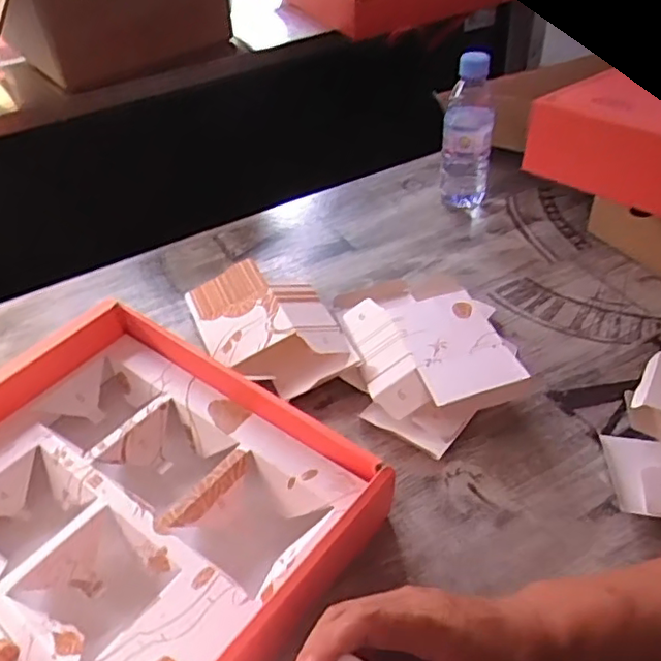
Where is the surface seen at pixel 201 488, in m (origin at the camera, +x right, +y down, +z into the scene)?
(-0.098, 0.120, 0.494)

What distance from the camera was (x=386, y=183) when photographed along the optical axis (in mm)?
882

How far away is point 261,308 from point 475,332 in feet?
0.706

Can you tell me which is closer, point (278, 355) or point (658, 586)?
point (658, 586)

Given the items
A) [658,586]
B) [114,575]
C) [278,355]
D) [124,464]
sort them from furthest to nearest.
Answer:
1. [278,355]
2. [124,464]
3. [114,575]
4. [658,586]

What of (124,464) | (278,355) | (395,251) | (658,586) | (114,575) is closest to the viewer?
(658,586)

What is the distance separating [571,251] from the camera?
2.454 ft

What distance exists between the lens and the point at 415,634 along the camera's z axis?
356 millimetres

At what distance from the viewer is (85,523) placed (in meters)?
0.480

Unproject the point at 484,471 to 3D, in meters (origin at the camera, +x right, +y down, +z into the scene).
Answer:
(0.129, 0.118, 0.539)

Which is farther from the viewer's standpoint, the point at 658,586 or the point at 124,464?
the point at 124,464

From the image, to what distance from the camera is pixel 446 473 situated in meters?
0.538

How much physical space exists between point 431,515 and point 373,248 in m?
0.357

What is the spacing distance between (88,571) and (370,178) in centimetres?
61.1

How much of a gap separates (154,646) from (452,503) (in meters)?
0.244

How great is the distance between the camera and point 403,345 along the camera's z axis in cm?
59.7

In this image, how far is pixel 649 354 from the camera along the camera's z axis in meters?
0.620

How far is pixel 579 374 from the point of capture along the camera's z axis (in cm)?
61.1

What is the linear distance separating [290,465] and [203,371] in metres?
0.127

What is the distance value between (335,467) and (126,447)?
0.594 feet

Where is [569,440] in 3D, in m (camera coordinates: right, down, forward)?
(0.205, 0.095, 0.555)

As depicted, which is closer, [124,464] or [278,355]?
[124,464]

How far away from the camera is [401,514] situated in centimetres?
51.4
